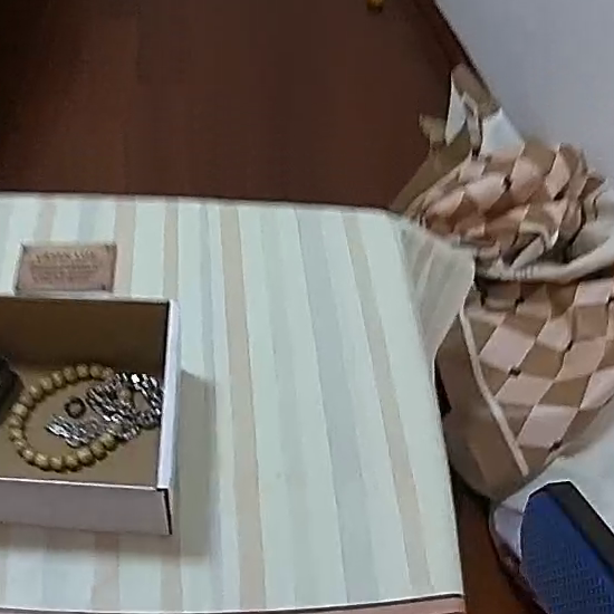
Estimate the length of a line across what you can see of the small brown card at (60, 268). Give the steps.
Actual size ≈ 7.5 cm
Opposite edges: (18, 268), (115, 268)
Size in pixels = 115 - 18 = 97 px
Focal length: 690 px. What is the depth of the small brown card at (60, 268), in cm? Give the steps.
Depth = focal length * actual size / size in pixels = 690 * 7.5 / 97 = 53.4 cm
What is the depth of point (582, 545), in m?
0.09
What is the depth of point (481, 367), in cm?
77.1
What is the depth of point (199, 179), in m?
1.24
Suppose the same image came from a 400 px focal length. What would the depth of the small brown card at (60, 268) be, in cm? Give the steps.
Depth = focal length * actual size / size in pixels = 400 * 7.5 / 97 = 30.9 cm
